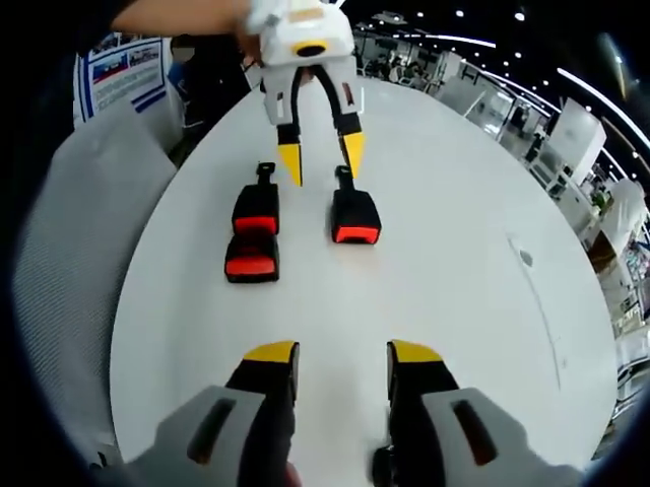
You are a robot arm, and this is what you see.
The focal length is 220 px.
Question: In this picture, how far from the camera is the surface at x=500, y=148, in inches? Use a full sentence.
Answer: The depth of the surface at x=500, y=148 is 27.1 inches.

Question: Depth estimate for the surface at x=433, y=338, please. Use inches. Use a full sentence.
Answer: The camera is separated from the surface at x=433, y=338 by 7.2 inches.

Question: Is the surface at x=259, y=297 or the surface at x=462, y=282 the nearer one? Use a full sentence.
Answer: Looking at the surface at x=259, y=297 and the surface at x=462, y=282, the camera sits closer to the surface at x=259, y=297.

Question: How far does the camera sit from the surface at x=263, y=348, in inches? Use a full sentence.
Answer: The camera sees the surface at x=263, y=348 at a depth of 3.7 inches.

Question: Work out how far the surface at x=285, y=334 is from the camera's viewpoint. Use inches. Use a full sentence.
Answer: The camera is separated from the surface at x=285, y=334 by 6.7 inches.

